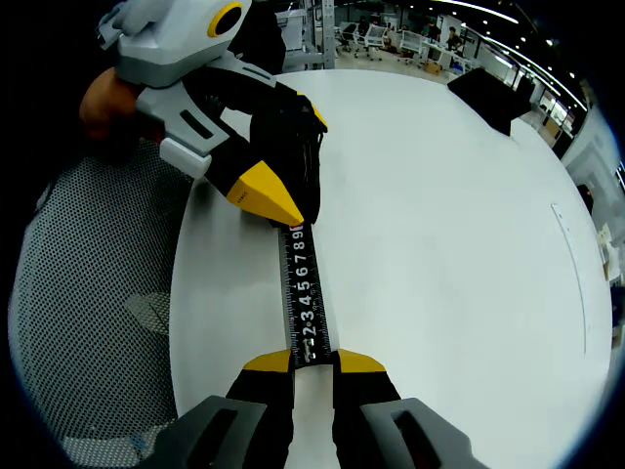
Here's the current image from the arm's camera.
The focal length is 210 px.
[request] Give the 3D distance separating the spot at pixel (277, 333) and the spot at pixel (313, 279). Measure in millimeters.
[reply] 45
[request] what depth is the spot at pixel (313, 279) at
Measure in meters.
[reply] 0.130
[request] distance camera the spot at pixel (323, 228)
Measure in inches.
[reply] 6.3
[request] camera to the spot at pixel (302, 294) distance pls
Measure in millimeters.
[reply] 126
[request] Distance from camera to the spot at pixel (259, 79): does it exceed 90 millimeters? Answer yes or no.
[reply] Yes.
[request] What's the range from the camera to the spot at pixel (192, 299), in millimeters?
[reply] 140
